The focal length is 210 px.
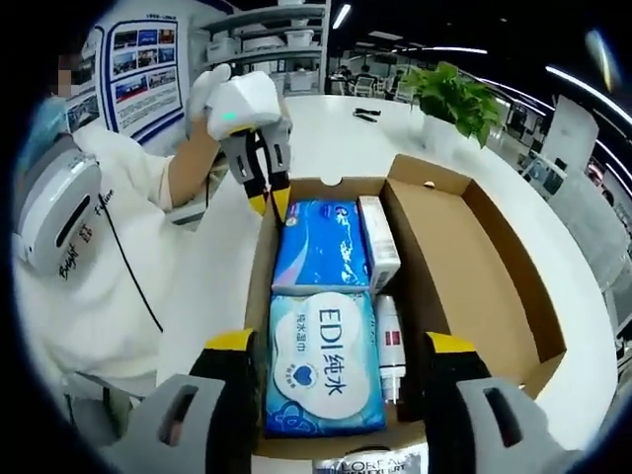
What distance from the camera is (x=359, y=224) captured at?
0.846 ft

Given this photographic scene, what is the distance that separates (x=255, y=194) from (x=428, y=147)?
0.645 metres

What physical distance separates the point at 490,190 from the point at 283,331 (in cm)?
66.5

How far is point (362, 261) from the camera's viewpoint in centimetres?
21.9

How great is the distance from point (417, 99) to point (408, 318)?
678 millimetres

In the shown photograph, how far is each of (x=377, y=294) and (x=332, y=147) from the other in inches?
18.47

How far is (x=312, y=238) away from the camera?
233mm

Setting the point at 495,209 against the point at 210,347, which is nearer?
the point at 210,347

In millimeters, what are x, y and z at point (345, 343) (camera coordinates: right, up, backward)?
(11, -81, -152)

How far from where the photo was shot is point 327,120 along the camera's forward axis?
78.1 centimetres

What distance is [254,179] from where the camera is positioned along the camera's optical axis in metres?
0.228

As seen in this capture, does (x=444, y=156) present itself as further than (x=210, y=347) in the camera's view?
Yes

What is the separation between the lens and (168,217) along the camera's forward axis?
1.051ft

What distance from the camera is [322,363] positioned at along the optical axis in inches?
5.48

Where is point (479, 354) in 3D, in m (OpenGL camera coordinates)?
(0.120, -0.091, -0.117)

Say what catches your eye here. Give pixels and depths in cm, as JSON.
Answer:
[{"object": "table", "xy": [326, 138], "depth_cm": 61.9}, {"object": "small tube", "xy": [391, 346], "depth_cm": 17.9}, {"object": "blue tissue pack", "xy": [321, 245], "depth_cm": 22.7}, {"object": "white carton", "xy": [377, 242], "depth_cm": 22.3}, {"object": "soft EDI wipes pack", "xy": [324, 360], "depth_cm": 14.1}, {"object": "potted plant", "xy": [454, 94], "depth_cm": 41.6}]

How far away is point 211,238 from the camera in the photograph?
0.307m

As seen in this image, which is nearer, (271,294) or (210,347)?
(210,347)
